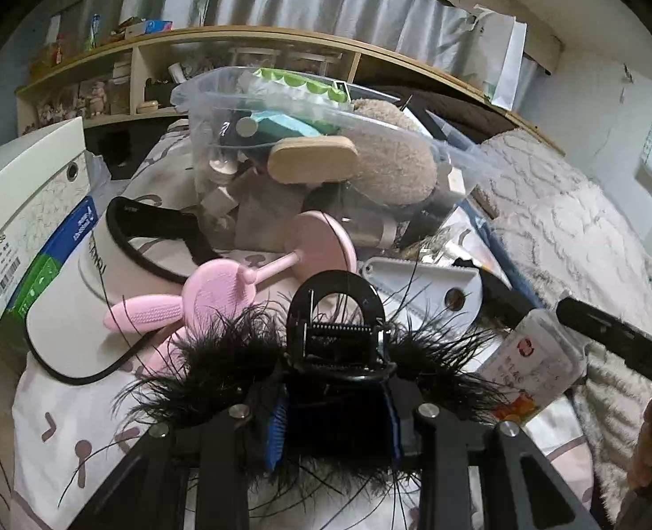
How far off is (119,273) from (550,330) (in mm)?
314

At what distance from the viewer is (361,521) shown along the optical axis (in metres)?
0.137

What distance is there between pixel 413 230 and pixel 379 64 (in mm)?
789

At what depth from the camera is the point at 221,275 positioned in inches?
8.54

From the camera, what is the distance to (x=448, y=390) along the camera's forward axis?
0.406ft

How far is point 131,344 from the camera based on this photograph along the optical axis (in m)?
0.191

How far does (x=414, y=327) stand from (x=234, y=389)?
0.243 m

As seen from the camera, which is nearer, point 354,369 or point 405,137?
point 354,369

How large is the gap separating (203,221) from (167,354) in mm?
180

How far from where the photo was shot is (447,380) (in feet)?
0.417

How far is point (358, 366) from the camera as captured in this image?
0.104m

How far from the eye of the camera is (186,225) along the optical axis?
325mm

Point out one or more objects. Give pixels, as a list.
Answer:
- feathery hair clip [334,363]

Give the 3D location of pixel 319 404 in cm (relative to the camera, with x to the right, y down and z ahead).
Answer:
(-0.3, 5.5, 9.9)

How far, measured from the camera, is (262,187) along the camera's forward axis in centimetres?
28.0

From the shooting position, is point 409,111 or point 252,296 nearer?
point 252,296

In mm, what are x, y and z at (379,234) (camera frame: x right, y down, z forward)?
(70, -41, 359)

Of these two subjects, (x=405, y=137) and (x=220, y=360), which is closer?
(x=220, y=360)
